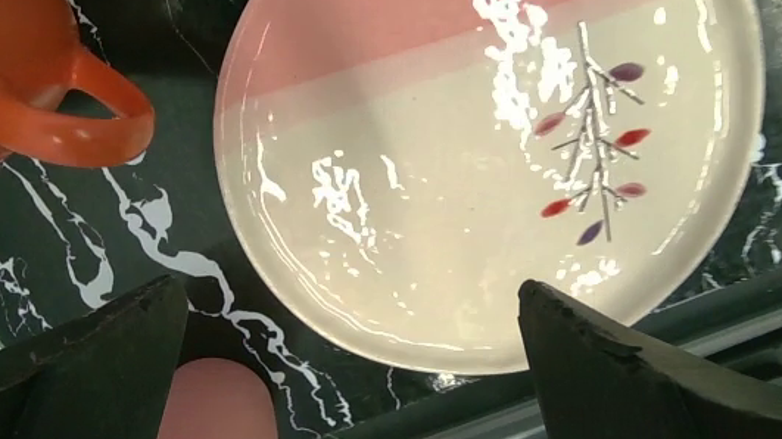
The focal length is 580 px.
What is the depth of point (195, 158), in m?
0.235
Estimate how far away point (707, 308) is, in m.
0.276
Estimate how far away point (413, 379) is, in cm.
28.1
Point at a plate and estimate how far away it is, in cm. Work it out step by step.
Pixel: (492, 77)
Endpoints: (217, 117), (760, 117)
Size in the image = 760 − 217 = 543 px
Real size ≈ 21.1 cm
Distance = focal length × real size ÷ size in the image = 580 × 21.1 ÷ 543 = 22.5 cm
